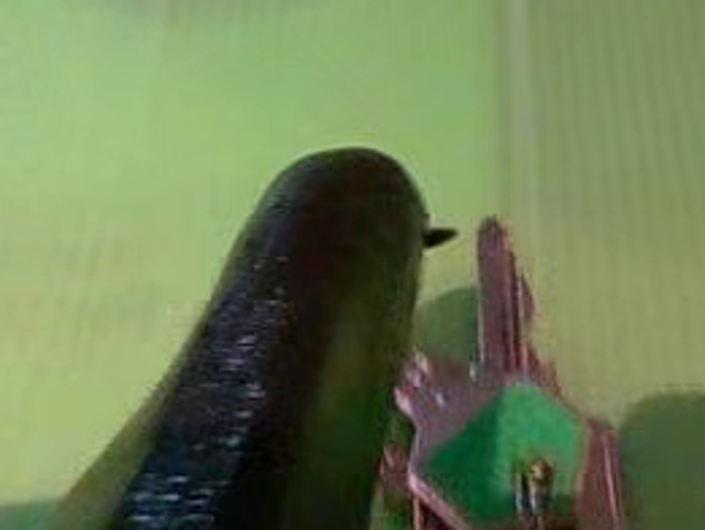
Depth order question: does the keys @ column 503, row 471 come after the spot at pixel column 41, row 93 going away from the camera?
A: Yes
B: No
B
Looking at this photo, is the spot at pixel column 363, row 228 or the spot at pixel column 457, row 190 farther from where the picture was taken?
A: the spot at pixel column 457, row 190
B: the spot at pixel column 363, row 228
A
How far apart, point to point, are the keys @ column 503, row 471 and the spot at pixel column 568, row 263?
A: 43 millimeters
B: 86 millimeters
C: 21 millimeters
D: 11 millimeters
A
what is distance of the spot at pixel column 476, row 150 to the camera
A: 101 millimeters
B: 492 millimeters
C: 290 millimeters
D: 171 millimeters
D
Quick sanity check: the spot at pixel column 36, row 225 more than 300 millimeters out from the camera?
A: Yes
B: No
B
